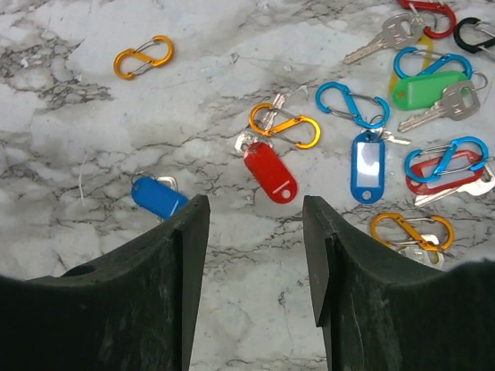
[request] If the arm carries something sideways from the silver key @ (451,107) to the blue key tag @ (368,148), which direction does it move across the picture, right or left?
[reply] Left.
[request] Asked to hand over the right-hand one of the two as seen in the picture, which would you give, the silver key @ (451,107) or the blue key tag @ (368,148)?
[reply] The silver key.
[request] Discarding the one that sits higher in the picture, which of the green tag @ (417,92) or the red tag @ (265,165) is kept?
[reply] The red tag.
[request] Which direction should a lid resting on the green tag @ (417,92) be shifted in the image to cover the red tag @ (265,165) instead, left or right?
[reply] Left.
